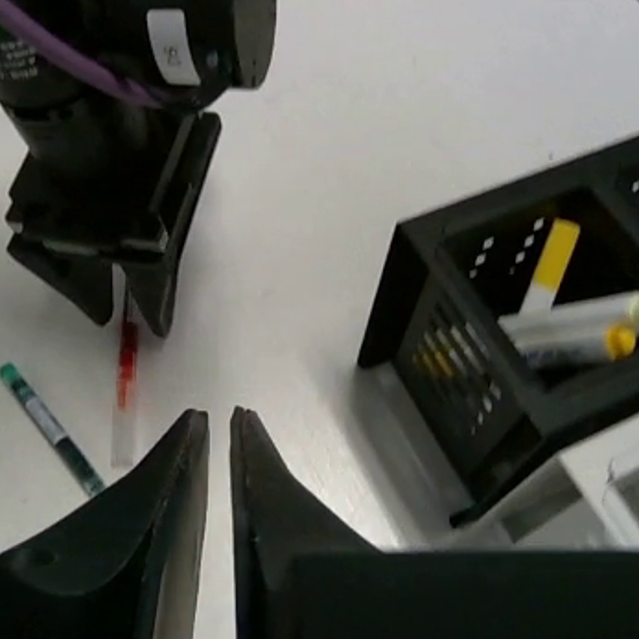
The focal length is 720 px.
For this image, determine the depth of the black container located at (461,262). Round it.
Approx. 32 cm.
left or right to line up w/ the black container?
Right.
